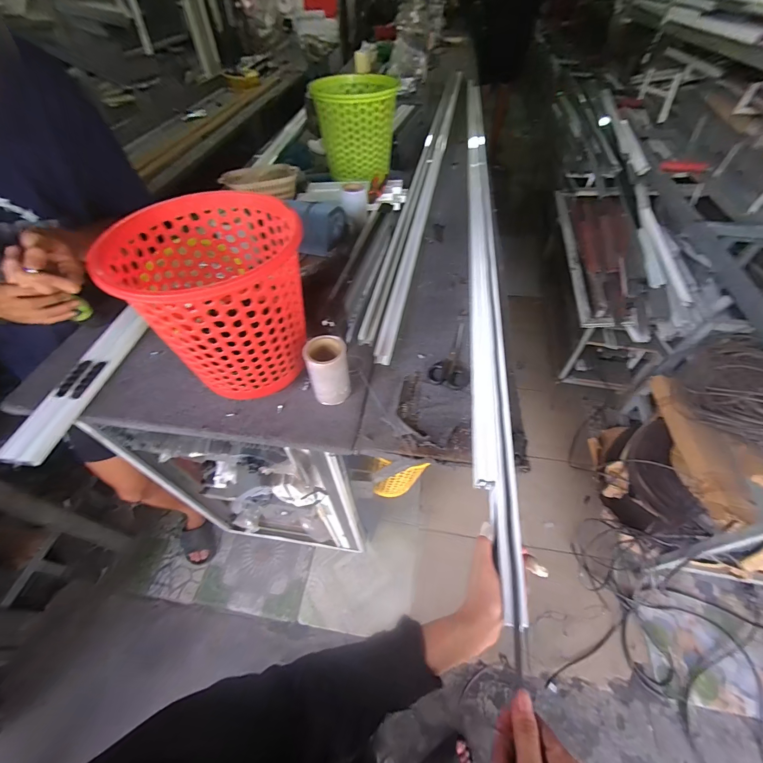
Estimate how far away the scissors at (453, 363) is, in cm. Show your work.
Opposite edges: (460, 322), (460, 388)
Physical span across the view ≈ 12.5 cm
Span in pixels = 388 − 322 = 66 px
Focal length ≈ 340 px
Distance from the camera = focal length × physical span / span in pixels = 340 × 12.5 / 66 = 64.4 cm
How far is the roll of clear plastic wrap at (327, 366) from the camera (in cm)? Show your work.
Opposite edges: (323, 335), (331, 405)
Physical span across the view ≈ 11.5 cm
Span in pixels = √((331 − 323)² + (405 − 335)²) = 70 px
Distance from the camera = focal length × physical span / span in pixels = 340 × 11.5 / 70 = 55.9 cm
